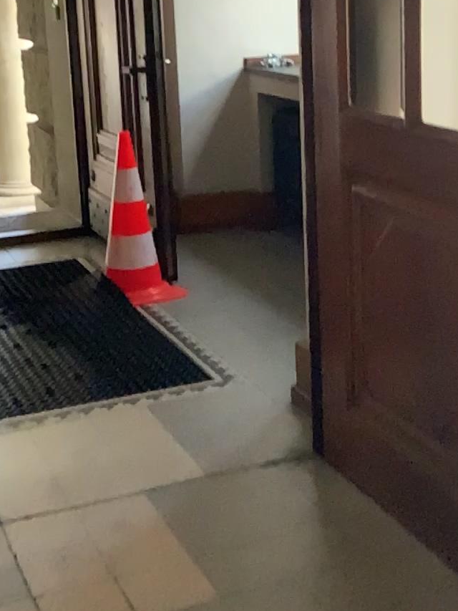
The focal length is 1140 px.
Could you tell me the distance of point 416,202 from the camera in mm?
2740

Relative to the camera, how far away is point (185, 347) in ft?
14.6

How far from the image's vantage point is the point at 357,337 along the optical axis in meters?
3.16

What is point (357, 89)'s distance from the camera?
301cm

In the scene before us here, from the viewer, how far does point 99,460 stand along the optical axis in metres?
3.50

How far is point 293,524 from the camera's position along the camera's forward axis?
9.99 ft
